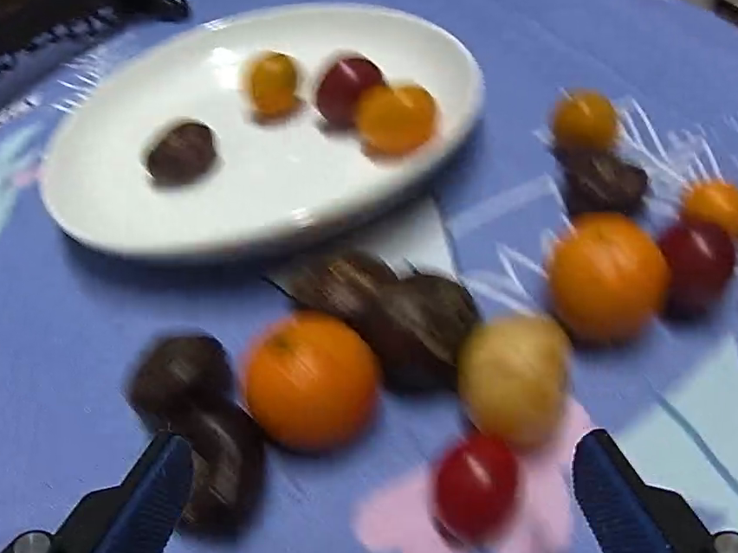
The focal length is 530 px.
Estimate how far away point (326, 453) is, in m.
0.176
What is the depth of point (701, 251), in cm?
17.4
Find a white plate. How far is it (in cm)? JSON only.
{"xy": [281, 182], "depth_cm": 26.3}
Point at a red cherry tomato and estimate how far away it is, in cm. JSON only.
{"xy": [477, 475], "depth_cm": 14.1}
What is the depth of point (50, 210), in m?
0.225
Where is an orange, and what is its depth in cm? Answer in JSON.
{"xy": [309, 374], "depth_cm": 15.8}
